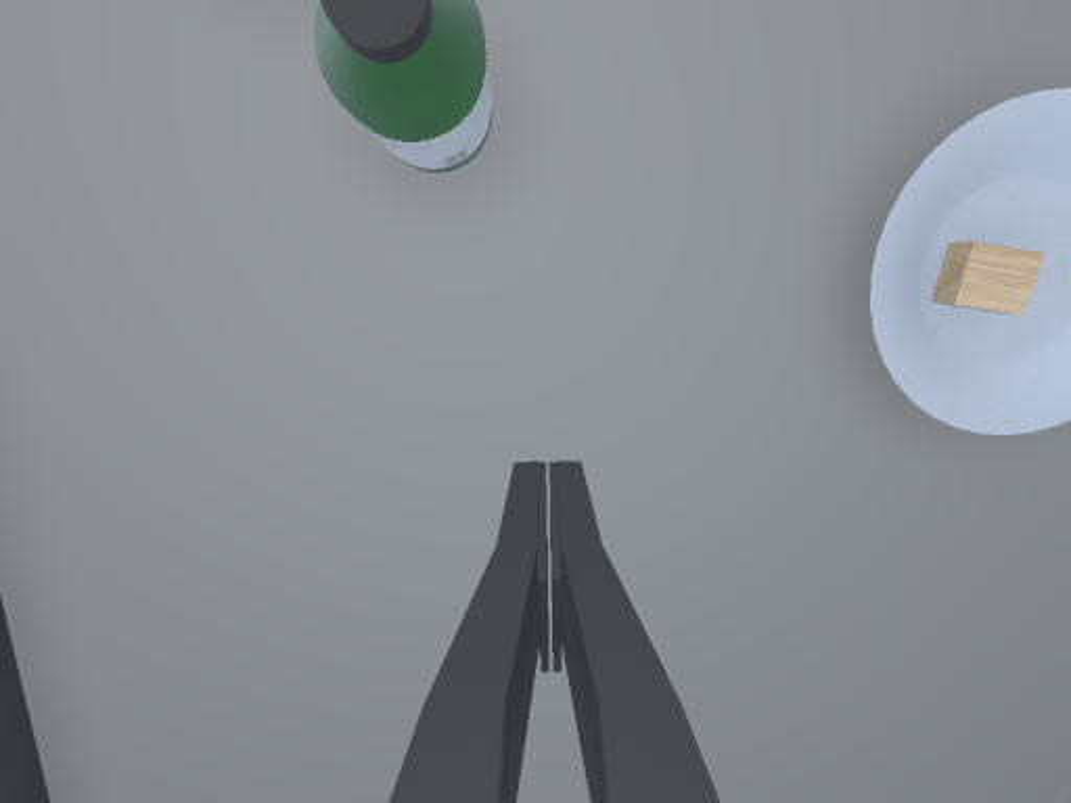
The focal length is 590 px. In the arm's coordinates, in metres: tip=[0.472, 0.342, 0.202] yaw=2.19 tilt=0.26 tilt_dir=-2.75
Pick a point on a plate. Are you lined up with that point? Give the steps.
Plate: pixel (990, 201)
Where the gripper would land: (522, 349)
Offset right in the picture ~ 0.258 m
Offset up in the picture ~ 0.076 m
Picture right, in the arm's axes = (cos(yaw), sin(yaw)) = (cos(2.19), sin(2.19)) = (-0.580, 0.814)
Picture up, in the arm's axes = (-sin(yaw), cos(yaw)) = (-0.814, -0.580)
Move = offset right * picture right + offset up * picture up = 0.258 * (-0.580, 0.814) + 0.076 * (-0.814, -0.580) = (-0.212, 0.166) m
Target = tip + move = (0.472, 0.342) + (-0.212, 0.166) = (0.260, 0.508) m
Length of the move = sqrt((-0.212)**2 + 0.166**2) = 0.269 m
Lined up (within 0.02 m)? 0.269 >= 0.02, so no
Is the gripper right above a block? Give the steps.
Block: pixel (988, 277)
Where the gripper would land: (522, 349)
Offset right in the picture ~ 0.248 m
Offset up in the picture ~ 0.037 m
Picture right, in the arm's axes = (cos(yaw), sin(yaw)) = (cos(2.19), sin(2.19)) = (-0.580, 0.814)
Picture up, in the arm's axes = (-sin(yaw), cos(yaw)) = (-0.814, -0.580)
Move = offset right * picture right + offset up * picture up = 0.248 * (-0.580, 0.814) + 0.037 * (-0.814, -0.580) = (-0.174, 0.180) m
Target = tip + move = (0.472, 0.342) + (-0.174, 0.180) = (0.298, 0.522) m
Length of the move = sqrt((-0.174)**2 + 0.180**2) = 0.250 m
Lined up (within 0.02 m)? 0.250 >= 0.02, so no
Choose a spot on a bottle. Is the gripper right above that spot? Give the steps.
Bottle: pixel (411, 76)
Where the gripper would land: (522, 349)
Offset right in the picture ~ -0.036 m
Offset up in the picture ~ 0.108 m
Picture right, in the arm's axes = (cos(yaw), sin(yaw)) = (cos(2.19), sin(2.19)) = (-0.580, 0.814)
Picture up, in the arm's axes = (-sin(yaw), cos(yaw)) = (-0.814, -0.580)
Move = offset right * picture right + offset up * picture up = -0.036 * (-0.580, 0.814) + 0.108 * (-0.814, -0.580) = (-0.067, -0.092) m
Target = tip + move = (0.472, 0.342) + (-0.067, -0.092) = (0.405, 0.250) m
Length of the move = sqrt((-0.067)**2 + (-0.092)**2) = 0.114 m
Lined up (within 0.02 m)? 0.114 >= 0.02, so no
